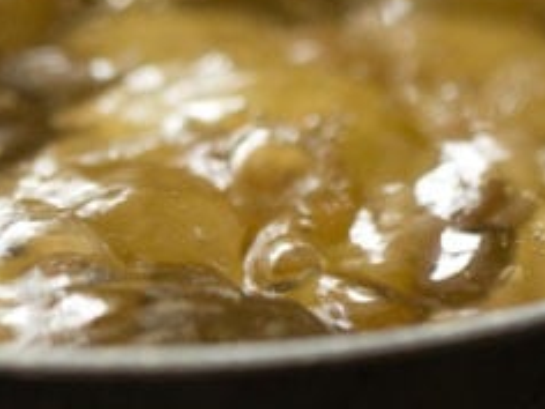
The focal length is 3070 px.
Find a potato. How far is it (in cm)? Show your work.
Location: (296, 160)
Opposite edges: (70, 40), (499, 271)
Apparent size = √((499 - 70)² + (271 - 40)²) = 487 px
Real size ≈ 5.8 cm
Depth = focal length × real size / apparent size = 3070 × 5.8 / 487 = 36.6 cm
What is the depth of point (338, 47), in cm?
39.6
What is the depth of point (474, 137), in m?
0.378
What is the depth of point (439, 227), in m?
0.358
